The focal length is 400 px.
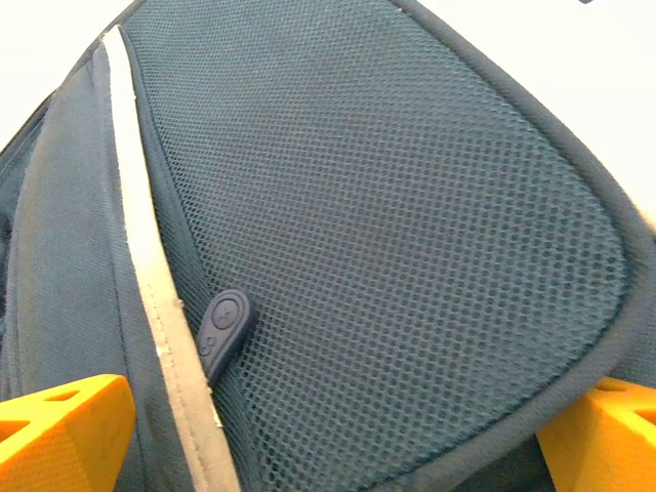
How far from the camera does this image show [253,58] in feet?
0.457

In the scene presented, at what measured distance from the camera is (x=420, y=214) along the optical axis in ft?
0.308

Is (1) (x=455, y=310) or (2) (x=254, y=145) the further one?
(2) (x=254, y=145)

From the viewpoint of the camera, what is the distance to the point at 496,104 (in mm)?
97

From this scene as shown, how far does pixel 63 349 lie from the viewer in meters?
0.122

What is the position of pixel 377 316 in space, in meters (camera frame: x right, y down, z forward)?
(0.012, 0.016, 0.089)

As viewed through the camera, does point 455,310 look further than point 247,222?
No

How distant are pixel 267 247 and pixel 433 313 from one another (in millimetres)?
46

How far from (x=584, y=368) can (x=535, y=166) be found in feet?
0.142

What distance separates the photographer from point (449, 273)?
0.285ft

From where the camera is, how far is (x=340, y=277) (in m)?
0.095

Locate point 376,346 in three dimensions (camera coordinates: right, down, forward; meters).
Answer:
(0.011, 0.022, 0.086)

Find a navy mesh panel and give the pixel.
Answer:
(390, 226)

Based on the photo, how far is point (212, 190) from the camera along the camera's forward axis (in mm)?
123

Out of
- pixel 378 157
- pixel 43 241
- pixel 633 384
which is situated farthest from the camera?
pixel 43 241

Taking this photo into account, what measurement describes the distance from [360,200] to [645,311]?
62 millimetres

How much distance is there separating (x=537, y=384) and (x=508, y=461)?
0.086 feet

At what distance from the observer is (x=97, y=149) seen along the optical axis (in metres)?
0.155
